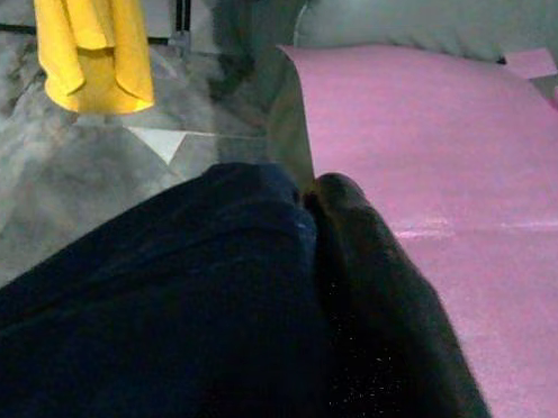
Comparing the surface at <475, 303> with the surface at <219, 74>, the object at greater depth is the surface at <219, 74>.
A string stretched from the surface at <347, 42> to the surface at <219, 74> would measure 61.4 centimeters.
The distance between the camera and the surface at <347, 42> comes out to 57.3 centimeters.
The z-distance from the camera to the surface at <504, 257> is 45.9 centimeters.
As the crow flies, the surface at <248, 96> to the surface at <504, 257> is 77.6 centimeters.
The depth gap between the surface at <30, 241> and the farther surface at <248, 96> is 27.9 centimeters.
